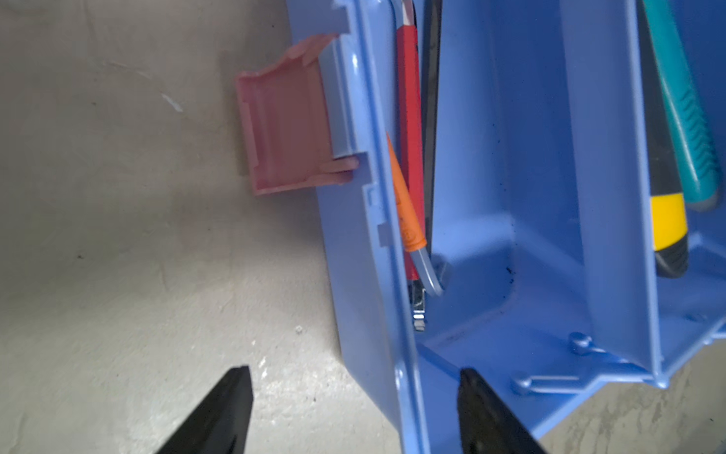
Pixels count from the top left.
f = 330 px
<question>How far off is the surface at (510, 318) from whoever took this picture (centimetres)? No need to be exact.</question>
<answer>~22 centimetres.</answer>
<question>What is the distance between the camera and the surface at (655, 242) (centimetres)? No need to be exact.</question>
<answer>~15 centimetres.</answer>
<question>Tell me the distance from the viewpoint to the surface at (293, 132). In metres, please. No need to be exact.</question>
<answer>~0.13 metres.</answer>
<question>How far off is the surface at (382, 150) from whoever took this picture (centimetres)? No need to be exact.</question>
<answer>~10 centimetres.</answer>
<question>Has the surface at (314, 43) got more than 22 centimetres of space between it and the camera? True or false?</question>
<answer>False.</answer>
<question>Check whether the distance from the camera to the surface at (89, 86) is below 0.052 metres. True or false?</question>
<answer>False.</answer>
